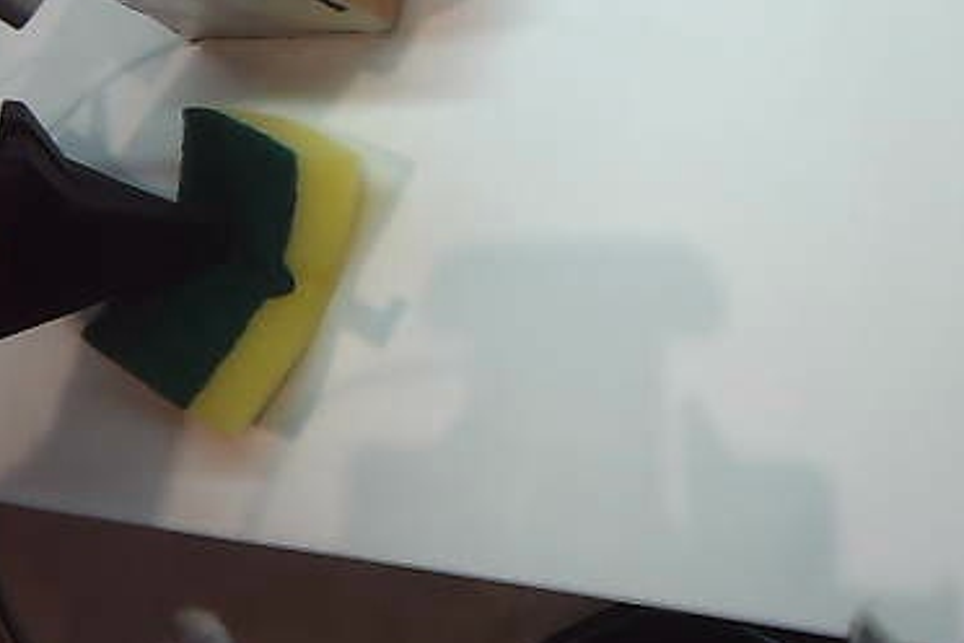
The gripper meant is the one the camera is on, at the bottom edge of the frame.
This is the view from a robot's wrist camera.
How far forward, along the gripper's axis, is the sponge from the tips of the jaws? Measure in cm.
=> Approx. 25.4 centimetres
To grab the sponge, do I steer left or right?
=> Left
